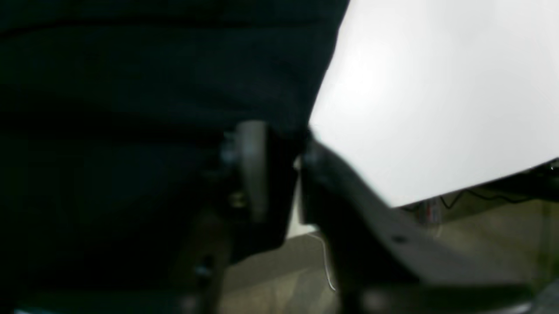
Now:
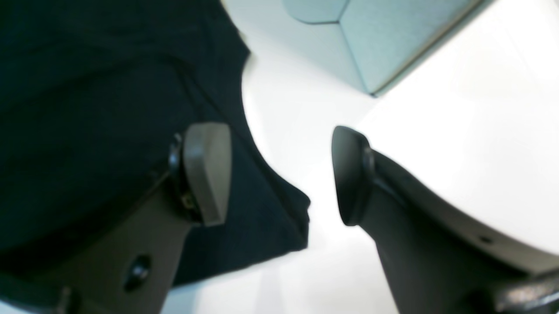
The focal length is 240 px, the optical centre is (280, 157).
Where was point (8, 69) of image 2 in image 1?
out of view
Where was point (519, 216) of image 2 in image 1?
out of view
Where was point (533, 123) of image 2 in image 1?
out of view
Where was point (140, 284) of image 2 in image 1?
on the gripper
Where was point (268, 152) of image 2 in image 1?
out of view
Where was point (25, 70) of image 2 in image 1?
out of view
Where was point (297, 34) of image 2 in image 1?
out of view
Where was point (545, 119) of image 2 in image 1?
out of view
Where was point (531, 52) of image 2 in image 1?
out of view
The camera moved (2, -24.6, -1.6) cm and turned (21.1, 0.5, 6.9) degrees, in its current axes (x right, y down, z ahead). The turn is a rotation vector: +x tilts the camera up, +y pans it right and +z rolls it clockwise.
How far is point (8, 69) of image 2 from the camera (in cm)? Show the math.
Same point in image 1: out of view, so can't triangulate
Estimated depth ~ 18.3 cm
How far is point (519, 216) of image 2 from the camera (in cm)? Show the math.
Same point in image 1: out of view, so can't triangulate
Estimated depth ~ 25.8 cm
